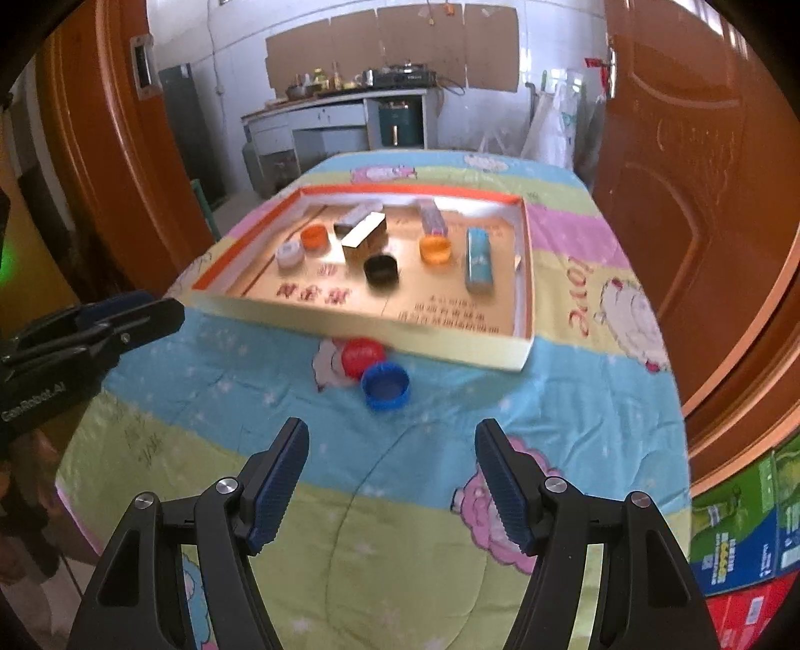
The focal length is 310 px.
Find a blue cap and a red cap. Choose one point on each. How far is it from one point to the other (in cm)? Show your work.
Blue cap: pixel (384, 382), depth ≈ 19.6 cm
Red cap: pixel (362, 353), depth ≈ 20.5 cm
Difference across the image ≈ 2.4 cm
Depth difference = 20.5 − 19.6 = 0.9 cm
Distance = √(difference across the image² + depth difference²) = √(2.4² + 0.9²) = 2.6 cm
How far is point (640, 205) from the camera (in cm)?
53.5
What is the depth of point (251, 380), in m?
0.214
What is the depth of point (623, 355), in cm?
19.7
